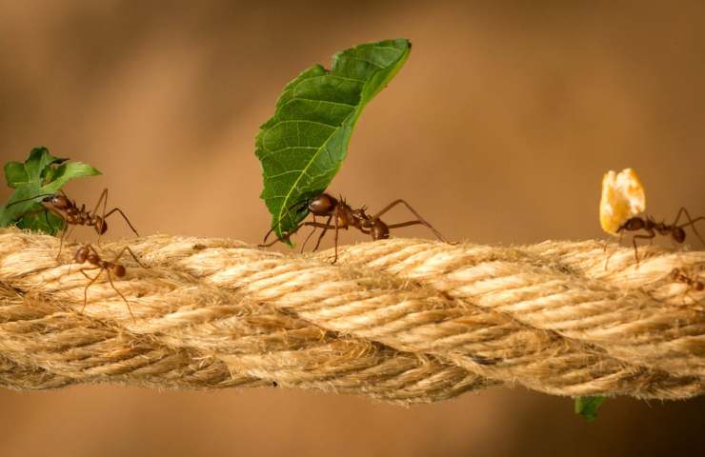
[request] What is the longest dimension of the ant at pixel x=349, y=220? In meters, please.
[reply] I make the ant at pixel x=349, y=220 about 0.019 m.
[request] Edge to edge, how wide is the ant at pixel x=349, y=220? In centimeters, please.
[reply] My estimate is 0.7 cm.
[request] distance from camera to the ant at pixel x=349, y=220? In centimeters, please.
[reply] It's roughly 13.0 cm from the lens.
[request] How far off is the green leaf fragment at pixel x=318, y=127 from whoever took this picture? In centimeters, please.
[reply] About 11.4 cm from the camera.
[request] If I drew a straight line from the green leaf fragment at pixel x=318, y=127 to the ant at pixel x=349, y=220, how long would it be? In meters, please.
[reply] 0.018 m
